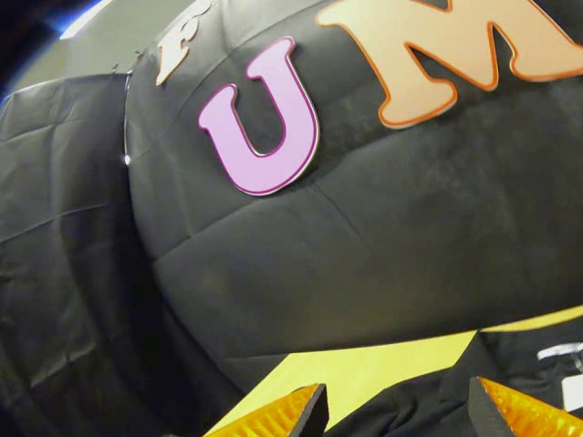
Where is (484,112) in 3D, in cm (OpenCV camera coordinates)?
(23.7, -18.0, 32.8)

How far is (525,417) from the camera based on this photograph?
2.39 inches

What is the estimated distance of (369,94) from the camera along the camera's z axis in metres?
0.420

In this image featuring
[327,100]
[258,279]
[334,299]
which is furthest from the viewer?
[258,279]

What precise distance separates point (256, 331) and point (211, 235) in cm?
27.2

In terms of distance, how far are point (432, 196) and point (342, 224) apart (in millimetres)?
156

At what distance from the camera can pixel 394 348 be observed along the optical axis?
1.306 ft

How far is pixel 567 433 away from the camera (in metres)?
0.040

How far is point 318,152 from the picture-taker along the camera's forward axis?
0.491 meters

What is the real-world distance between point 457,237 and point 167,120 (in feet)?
2.259

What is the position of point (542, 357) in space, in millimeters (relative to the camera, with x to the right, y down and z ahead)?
(251, 153, 195)

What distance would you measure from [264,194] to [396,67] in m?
0.343

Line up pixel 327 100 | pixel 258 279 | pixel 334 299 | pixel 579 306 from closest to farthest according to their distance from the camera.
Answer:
pixel 579 306 < pixel 327 100 < pixel 334 299 < pixel 258 279

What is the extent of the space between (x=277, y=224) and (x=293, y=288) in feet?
0.478

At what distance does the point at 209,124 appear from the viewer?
609 mm

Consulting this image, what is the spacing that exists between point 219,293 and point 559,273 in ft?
2.221

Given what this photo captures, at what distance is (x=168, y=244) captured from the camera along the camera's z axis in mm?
737

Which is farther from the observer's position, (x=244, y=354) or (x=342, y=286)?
(x=244, y=354)

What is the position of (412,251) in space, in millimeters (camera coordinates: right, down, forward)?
(182, 53, 425)

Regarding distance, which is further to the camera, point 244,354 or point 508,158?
point 244,354

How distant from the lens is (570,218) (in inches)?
10.69

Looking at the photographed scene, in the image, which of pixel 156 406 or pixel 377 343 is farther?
pixel 156 406

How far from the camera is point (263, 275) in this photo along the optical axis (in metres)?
0.622
